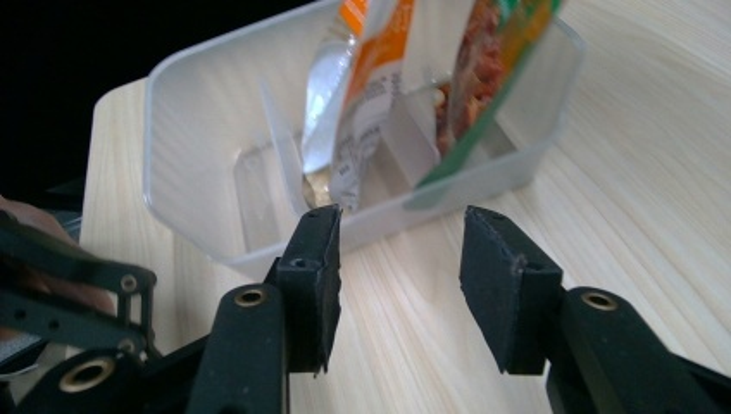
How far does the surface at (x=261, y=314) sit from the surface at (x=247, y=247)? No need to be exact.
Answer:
22 cm
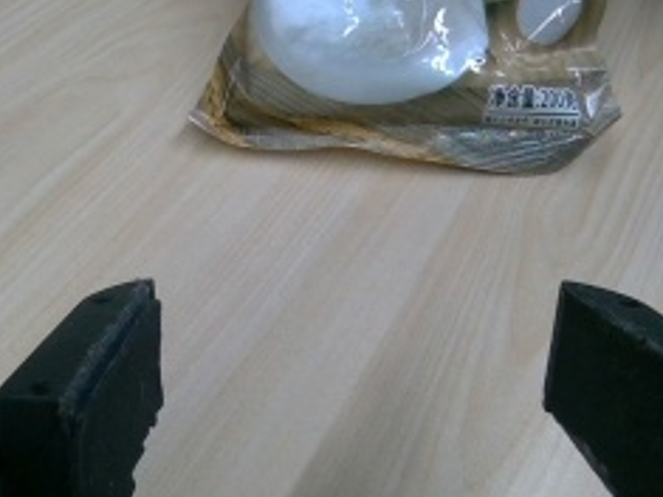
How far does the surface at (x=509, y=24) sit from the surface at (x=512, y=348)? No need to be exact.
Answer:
11 cm
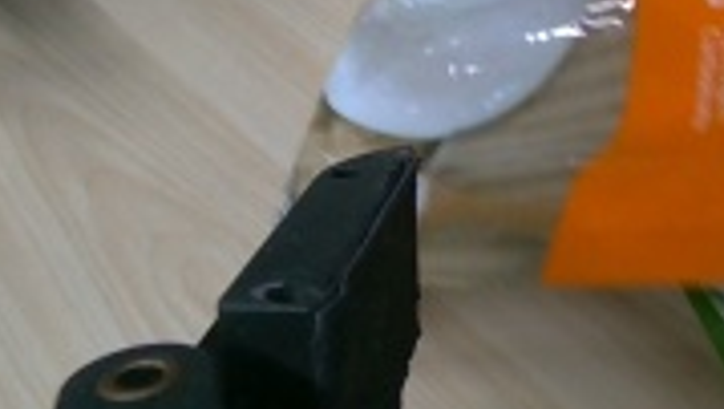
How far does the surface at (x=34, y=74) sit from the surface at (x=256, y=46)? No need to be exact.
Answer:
8 cm
